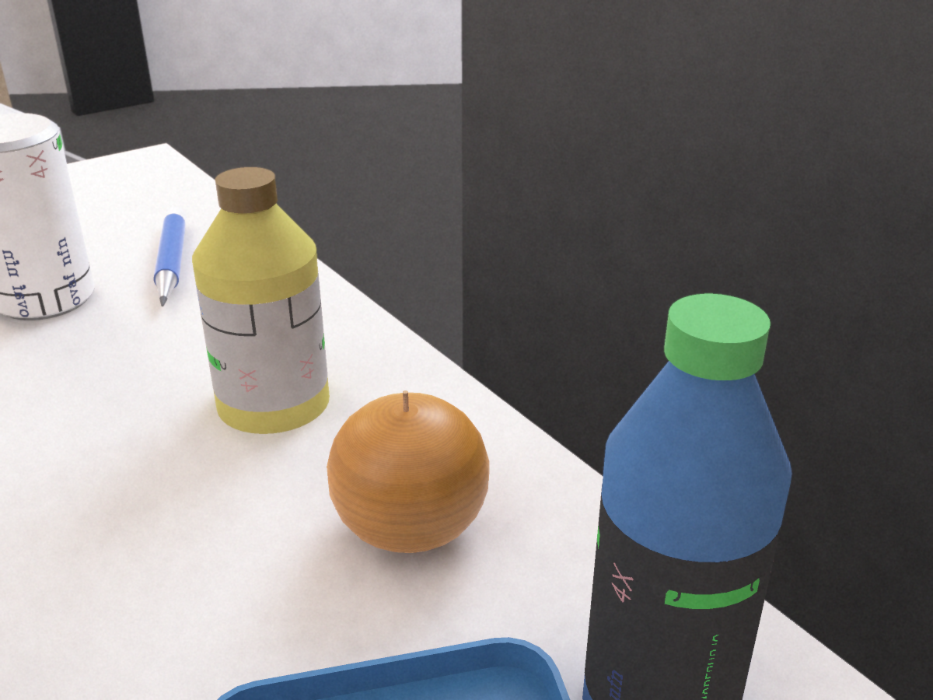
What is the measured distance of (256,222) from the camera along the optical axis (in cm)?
49.3

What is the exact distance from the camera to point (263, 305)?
498mm

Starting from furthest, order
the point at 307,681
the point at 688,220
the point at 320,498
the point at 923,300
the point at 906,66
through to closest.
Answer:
1. the point at 688,220
2. the point at 923,300
3. the point at 906,66
4. the point at 320,498
5. the point at 307,681

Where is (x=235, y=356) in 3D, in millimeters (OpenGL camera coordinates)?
(-123, -4, -515)

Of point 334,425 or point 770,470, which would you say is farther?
point 334,425

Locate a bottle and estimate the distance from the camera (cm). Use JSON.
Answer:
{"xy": [260, 309], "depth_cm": 49.9}

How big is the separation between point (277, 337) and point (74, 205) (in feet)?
0.73

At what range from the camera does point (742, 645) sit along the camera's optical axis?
1.100ft

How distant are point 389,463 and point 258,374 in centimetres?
13.1

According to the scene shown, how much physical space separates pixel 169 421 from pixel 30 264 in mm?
164

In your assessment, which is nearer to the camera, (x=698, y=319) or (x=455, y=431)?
(x=698, y=319)

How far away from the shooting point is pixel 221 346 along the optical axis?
51.5 cm

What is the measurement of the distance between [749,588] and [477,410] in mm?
259

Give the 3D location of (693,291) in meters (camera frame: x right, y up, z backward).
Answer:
(0.215, 0.056, -0.919)

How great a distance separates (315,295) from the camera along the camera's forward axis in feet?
1.71

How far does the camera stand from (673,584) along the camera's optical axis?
31.3 centimetres

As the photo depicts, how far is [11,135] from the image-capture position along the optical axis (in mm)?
596

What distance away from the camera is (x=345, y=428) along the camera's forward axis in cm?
44.3
